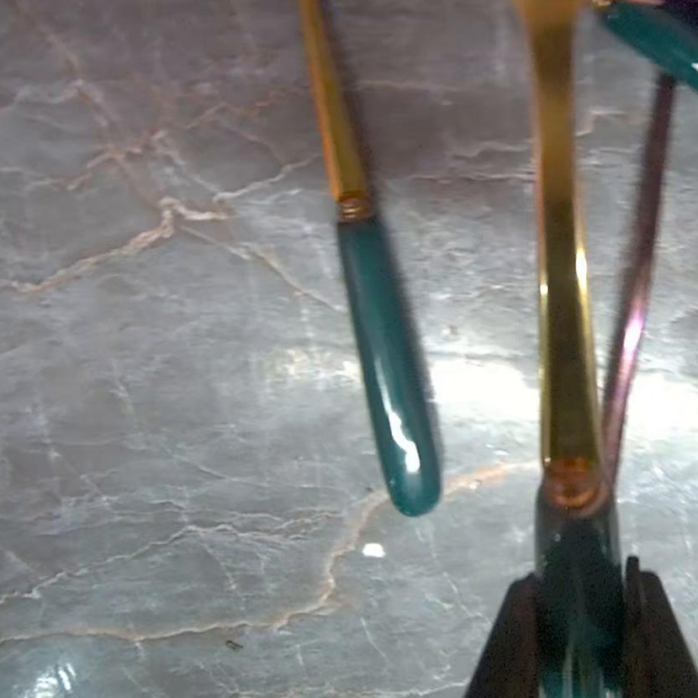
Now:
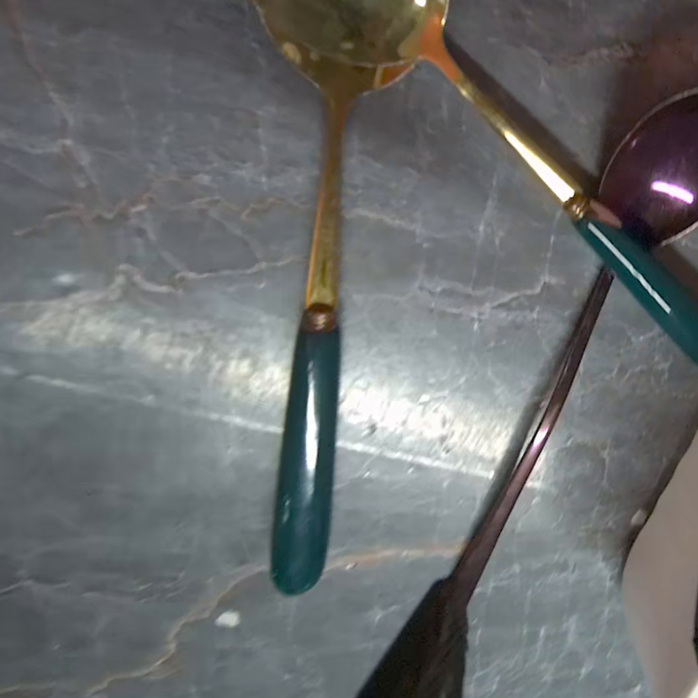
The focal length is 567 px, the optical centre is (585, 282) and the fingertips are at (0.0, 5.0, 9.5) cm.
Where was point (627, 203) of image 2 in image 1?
out of view
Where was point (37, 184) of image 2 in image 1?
[70, 134]
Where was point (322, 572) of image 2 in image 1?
[444, 493]
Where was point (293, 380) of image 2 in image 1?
[349, 287]
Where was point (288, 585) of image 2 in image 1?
[411, 510]
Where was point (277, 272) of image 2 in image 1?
[305, 173]
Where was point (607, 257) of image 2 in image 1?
[664, 60]
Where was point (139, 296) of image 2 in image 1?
[189, 228]
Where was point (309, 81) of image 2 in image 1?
out of view
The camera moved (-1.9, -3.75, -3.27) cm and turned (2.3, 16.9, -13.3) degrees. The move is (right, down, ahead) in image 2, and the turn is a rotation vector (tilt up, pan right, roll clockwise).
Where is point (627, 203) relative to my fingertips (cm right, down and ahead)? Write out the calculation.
Same point in image 1: out of view, so can't triangulate
Depth by eye: about 16.1 cm
Right of the camera = (x - centre x) * depth / focal length = (627 - 585) * 16.1 / 567 = 1.2 cm
Down from the camera = (y - centre y) * depth / focal length = (203 - 282) * 16.1 / 567 = -2.2 cm
Offset = (right, down, depth) - fingertips = (1.2, -2.2, 16.1) - (0.0, 5.0, 9.5) = (1.2, -7.2, 6.6) cm
Between the fingers? no
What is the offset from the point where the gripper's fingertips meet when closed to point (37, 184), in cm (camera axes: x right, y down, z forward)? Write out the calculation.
Same point in image 1: (70, 134)
Lens distortion: small
Corrected for the turn = (70, 134) rotated by (-2.3, -16.9, 13.3) degrees = (-268, -81)
Parallax in x = -268 - 37 = -305 px
Pixels from centre = -268 - 585 = -853 px
Depth = (focal length * move right - pixels from centre * move ahead) / parallax = (567 * (-1.9) - (-853) * (-3.27)) / (-305) = (-1077.3 - 2789.31) / (-305) = -3866.61 / (-305) = 12.7 cm
Right of the camera = (x - centre x) * depth / focal length = (37 - 585) * 12.7 / 567 = -12.3 cm
Down from the camera = (y - centre y) * depth / focal length = (184 - 282) * 12.7 / 567 = -2.2 cm
Offset = (right, down, depth) - fingertips = (-12.3, -2.2, 12.7) - (0.0, 5.0, 9.5) = (-12.3, -7.2, 3.2) cm
Between the fingers? no
